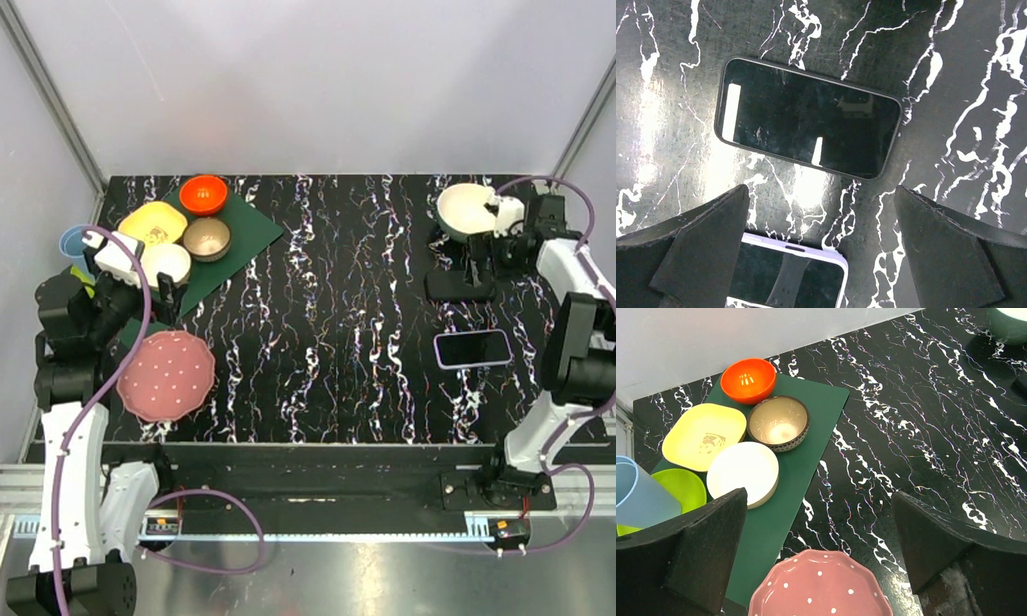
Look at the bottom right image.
How far sideways must you move the gripper to be aligned with the blue cup seen at column 635, row 497 (meters)? Format: JSON Positive means right. Answer: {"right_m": -0.242}
